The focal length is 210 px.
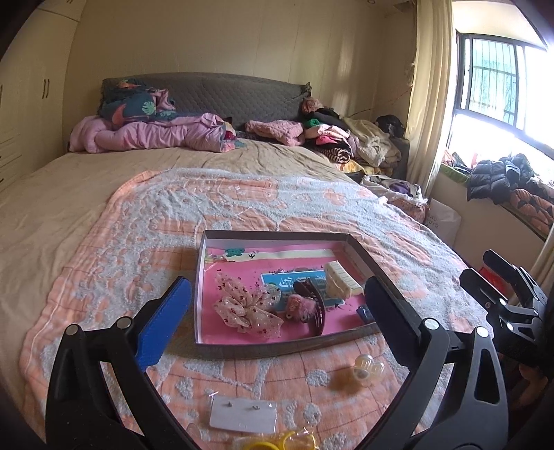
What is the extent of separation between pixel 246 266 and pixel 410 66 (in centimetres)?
240.8

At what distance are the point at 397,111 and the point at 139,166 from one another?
2314 millimetres

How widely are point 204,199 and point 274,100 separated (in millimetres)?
1692

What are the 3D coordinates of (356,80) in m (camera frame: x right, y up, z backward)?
(0.970, 1.697, -2.062)

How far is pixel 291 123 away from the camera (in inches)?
68.18

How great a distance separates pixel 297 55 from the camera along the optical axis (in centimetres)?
180.5

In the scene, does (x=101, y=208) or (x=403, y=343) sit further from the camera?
(x=101, y=208)

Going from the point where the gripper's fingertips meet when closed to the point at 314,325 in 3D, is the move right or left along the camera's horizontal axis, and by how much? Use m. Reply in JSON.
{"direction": "right", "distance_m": 0.052}

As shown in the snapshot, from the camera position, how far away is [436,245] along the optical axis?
0.53m

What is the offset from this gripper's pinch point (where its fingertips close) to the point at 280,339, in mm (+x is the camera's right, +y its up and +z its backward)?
(6, -113, -106)

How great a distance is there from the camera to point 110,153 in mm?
970

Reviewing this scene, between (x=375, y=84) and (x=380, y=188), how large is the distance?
171.4 cm

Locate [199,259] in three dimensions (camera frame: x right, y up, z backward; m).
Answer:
(-0.116, -0.060, -0.306)

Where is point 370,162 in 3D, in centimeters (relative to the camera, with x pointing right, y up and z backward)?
(79.8, 49.1, -164.6)

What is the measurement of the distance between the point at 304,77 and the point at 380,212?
1989 mm

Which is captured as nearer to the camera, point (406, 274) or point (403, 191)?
point (406, 274)

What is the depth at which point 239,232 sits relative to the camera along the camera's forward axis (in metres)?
0.39

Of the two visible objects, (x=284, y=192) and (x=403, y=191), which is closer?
(x=284, y=192)

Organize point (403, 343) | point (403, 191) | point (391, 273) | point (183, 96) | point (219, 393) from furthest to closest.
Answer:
point (183, 96) > point (403, 191) > point (391, 273) > point (219, 393) > point (403, 343)

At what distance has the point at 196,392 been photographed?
0.15 metres

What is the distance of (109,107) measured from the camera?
919 mm

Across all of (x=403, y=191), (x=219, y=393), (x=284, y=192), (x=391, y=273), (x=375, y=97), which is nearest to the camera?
(x=219, y=393)

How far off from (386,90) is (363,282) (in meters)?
2.48

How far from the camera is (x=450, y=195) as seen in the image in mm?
1339

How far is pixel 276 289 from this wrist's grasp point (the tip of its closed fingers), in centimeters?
17.6

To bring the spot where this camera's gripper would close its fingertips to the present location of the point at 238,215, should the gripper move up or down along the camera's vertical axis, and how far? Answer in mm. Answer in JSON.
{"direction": "up", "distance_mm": 46}

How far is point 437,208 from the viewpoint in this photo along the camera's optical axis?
1.38m
